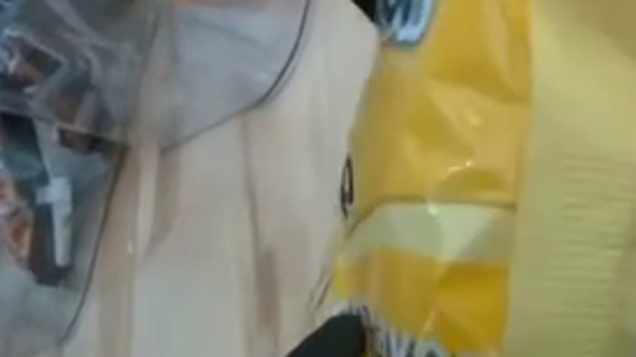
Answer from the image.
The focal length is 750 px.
Q1. The spot at x=504, y=260 vs the spot at x=288, y=286, which is nearer the lens?
1: the spot at x=288, y=286 2: the spot at x=504, y=260
A1. 2

Q2. Give me the depth of the spot at x=544, y=52.
1: 6.6 cm 2: 2.4 cm 3: 1.5 cm 4: 4.0 cm
A2. 1

Q3. What's the camera's distance to the spot at x=233, y=170?
1: 11.9 cm 2: 33.8 cm 3: 20.1 cm 4: 7.1 cm
A3. 2

Q4. What distance separates the spot at x=616, y=179 from the camera?
1: 6.6 cm 2: 3.3 cm
A4. 1

Q5. For the log: distance between the spot at x=288, y=286 and the spot at x=307, y=290?
A5. 1.3 cm

Q6. Report the depth value at the spot at x=168, y=242.
1: 65.5 cm 2: 36.9 cm
A6. 2

Q7. How far from the spot at x=544, y=52 is the spot at x=233, y=170?
1: 55.6 cm 2: 13.8 cm 3: 27.7 cm 4: 6.9 cm
A7. 3

Q8. How distant is the spot at x=616, y=179 from the spot at x=504, y=260?
A8. 1.2 cm

